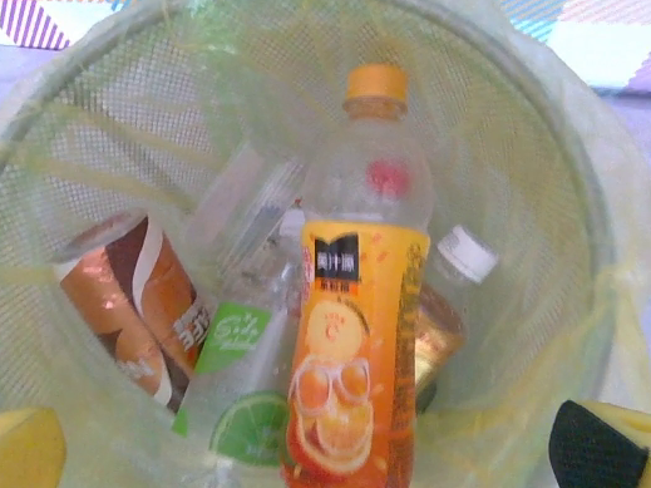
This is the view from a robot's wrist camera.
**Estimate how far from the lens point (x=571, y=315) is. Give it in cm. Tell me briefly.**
About 17.9 cm from the camera.

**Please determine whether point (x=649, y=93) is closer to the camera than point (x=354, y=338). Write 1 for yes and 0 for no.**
0

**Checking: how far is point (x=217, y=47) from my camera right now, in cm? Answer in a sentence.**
The depth is 24.9 cm.

